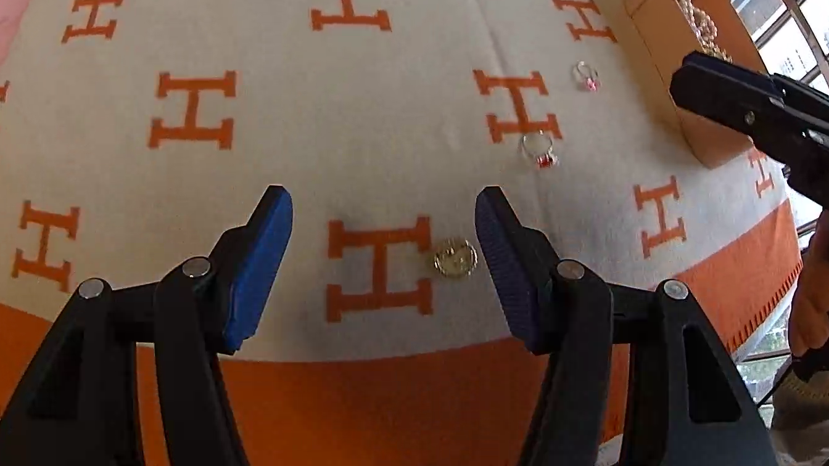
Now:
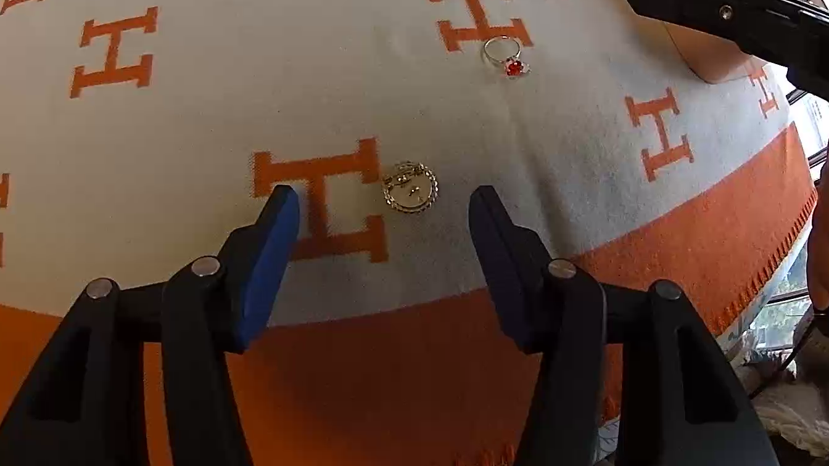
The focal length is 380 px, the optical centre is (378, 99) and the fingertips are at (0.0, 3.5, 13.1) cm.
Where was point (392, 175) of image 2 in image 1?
[441, 247]
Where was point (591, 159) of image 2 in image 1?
[599, 239]
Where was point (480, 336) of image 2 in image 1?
[498, 374]
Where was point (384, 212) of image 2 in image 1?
[432, 276]
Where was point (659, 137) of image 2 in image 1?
[658, 220]
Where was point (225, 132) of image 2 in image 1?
[303, 201]
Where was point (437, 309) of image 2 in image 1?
[468, 353]
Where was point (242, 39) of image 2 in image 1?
[318, 116]
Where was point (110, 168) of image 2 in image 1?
[193, 220]
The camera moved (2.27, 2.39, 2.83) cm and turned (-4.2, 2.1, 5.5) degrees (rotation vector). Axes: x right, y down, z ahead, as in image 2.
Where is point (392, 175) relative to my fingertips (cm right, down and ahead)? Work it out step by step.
In image 1: (441, 247)
Lens distortion: too large to triangulate
Depth by eye ≈ 13.5 cm
Right of the camera = (x − centre x) × depth / focal length = (392 − 378) × 13.5 / 380 = 0.5 cm
Down from the camera = (y − centre y) × depth / focal length = (175 − 99) × 13.5 / 380 = 2.7 cm
From the fingertips = (right, down, depth) − fingertips = (0.5, 2.7, 13.5) − (0.0, 3.5, 13.1) = (0.5, -0.8, 0.4) cm
Between the fingers? maybe
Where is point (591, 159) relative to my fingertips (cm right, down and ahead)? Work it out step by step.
In image 1: (599, 239)
Lens distortion: too large to triangulate
Depth by eye ≈ 14.6 cm
Right of the camera ≈ 9.3 cm
Down from the camera ≈ 2.7 cm
From the fingertips = (right, down, depth) − fingertips = (9.3, 2.7, 14.6) − (0.0, 3.5, 13.1) = (9.3, -0.8, 1.5) cm
Between the fingers? no
